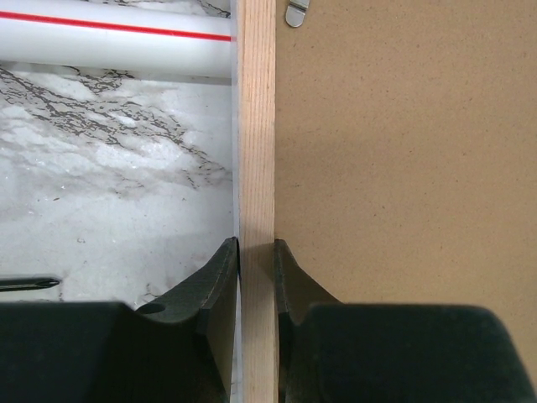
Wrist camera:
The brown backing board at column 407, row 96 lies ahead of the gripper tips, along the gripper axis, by 0.054 meters.
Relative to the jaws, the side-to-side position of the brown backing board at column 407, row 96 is 0.070 meters to the right.
